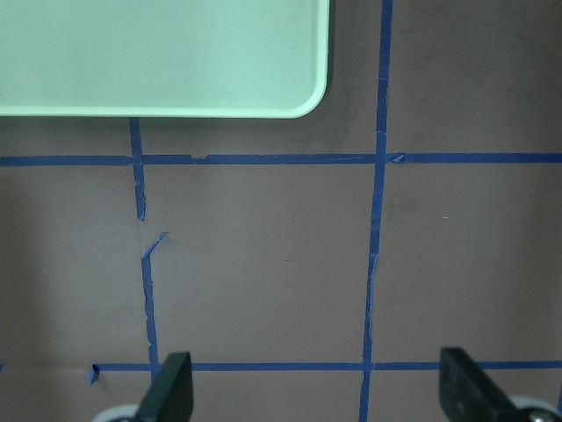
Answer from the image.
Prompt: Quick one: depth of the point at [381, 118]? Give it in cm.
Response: 40.1

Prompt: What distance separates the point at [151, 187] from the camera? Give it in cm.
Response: 41.5

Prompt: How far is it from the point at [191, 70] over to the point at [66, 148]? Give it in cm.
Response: 14.8

